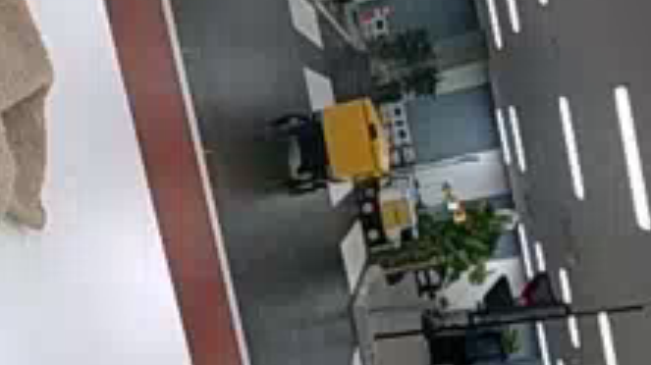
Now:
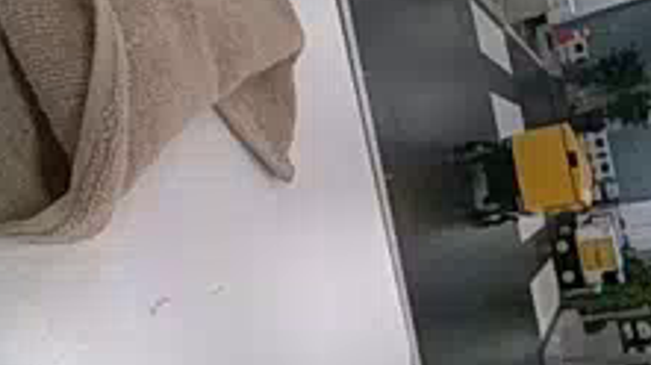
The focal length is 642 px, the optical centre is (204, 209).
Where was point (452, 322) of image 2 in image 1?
[274, 284]
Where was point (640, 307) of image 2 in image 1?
[430, 258]
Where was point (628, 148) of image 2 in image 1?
[420, 117]
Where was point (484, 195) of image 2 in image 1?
[298, 165]
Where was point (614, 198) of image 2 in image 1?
[410, 161]
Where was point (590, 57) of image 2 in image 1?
[389, 33]
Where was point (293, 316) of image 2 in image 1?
out of view
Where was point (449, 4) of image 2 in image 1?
out of view
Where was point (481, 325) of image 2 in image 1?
[297, 287]
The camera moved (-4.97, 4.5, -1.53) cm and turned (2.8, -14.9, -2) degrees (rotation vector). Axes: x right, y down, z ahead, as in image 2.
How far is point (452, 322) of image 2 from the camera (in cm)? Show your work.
In image 1: (274, 284)
Lens distortion: small
Without the rotation = (274, 284) rotated by (-2.8, 14.9, 2) degrees = (450, 328)
Disparity in y = 328 - 322 = 6 px, too small to triangulate
Estimated depth ≈ 369.7 cm
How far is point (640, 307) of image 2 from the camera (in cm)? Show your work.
In image 1: (430, 258)
Lens distortion: small
Without the rotation = (430, 258) rotated by (-2.8, 14.9, 2) degrees = (641, 311)
Disparity in y = 311 - 307 = 4 px, too small to triangulate
Estimated depth ≈ 744.0 cm
